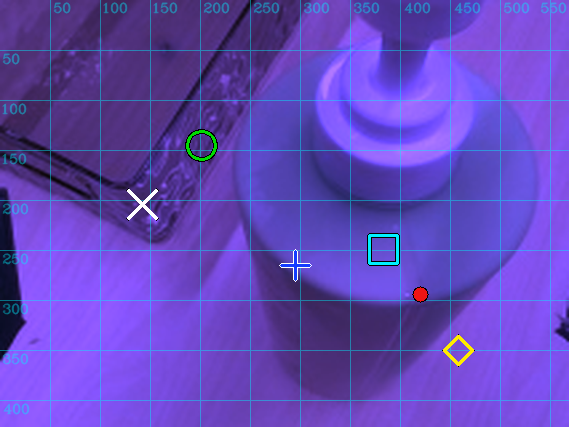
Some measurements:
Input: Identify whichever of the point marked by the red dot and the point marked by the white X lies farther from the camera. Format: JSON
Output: {"estimate": "point marked by the white X"}
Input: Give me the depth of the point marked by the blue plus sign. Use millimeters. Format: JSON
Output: {"estimate_mm": 143}
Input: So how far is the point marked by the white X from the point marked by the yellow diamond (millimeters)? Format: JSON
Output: {"estimate_mm": 181}
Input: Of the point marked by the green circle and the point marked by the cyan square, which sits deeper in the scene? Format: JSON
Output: {"estimate": "point marked by the green circle"}
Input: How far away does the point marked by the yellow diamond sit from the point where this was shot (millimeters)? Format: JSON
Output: {"estimate_mm": 314}
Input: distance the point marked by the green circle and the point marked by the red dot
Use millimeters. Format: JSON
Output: {"estimate_mm": 216}
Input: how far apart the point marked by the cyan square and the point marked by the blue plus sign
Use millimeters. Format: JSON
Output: {"estimate_mm": 21}
